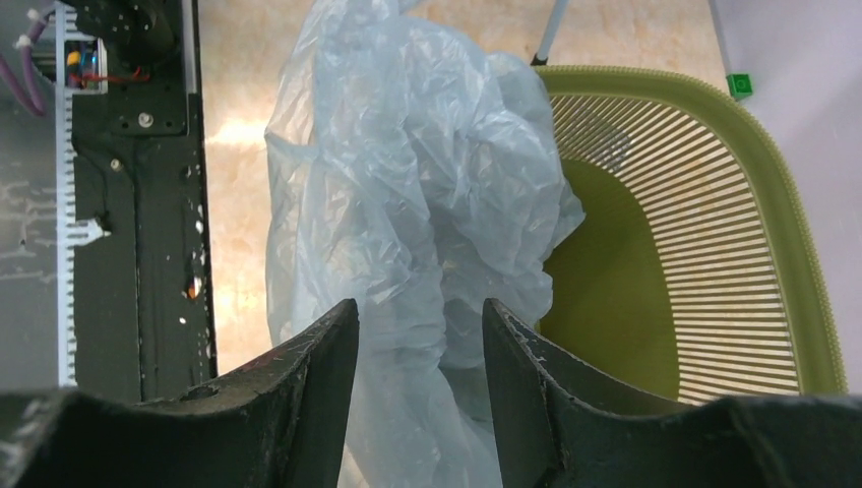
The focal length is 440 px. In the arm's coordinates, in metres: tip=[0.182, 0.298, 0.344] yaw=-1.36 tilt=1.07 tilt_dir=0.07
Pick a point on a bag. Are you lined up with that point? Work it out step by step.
Bag: pixel (407, 174)
Where the gripper would land if lowered vertically: (409, 309)
Offset right in the picture ≈ -0.004 m
Offset up in the picture ≈ 0.050 m
Picture right, in the arm's axes = (cos(yaw), sin(yaw)) = (cos(-1.36), sin(-1.36)) = (0.209, -0.978)
Picture up, in the arm's axes = (-sin(yaw), cos(yaw)) = (0.978, 0.209)
Move = offset right · picture right + offset up · picture up = -0.004 · (0.209, -0.978) + 0.050 · (0.978, 0.209) = (0.048, 0.014) m
New position = tip + move = (0.182, 0.298) + (0.048, 0.014) = (0.230, 0.312) m
Length of the move = √(0.048² + 0.014²) = 0.050 m
Lined up (within 0.02 m)? 0.050 ≥ 0.02, so no
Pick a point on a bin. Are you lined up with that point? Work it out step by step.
Bin: pixel (713, 234)
Where the gripper would land if lowered vertically: (409, 309)
Offset right in the picture ≈ 0.213 m
Offset up in the picture ≈ 0.053 m
Picture right, in the arm's axes = (cos(yaw), sin(yaw)) = (cos(-1.36), sin(-1.36)) = (0.209, -0.978)
Picture up, in the arm's axes = (-sin(yaw), cos(yaw)) = (0.978, 0.209)
Move = offset right · picture right + offset up · picture up = 0.213 · (0.209, -0.978) + 0.053 · (0.978, 0.209) = (0.096, -0.197) m
New position = tip + move = (0.182, 0.298) + (0.096, -0.197) = (0.278, 0.101) m
Length of the move = √(0.096² + (-0.197)²) = 0.219 m
Lined up (within 0.02 m)? 0.219 ≥ 0.02, so no
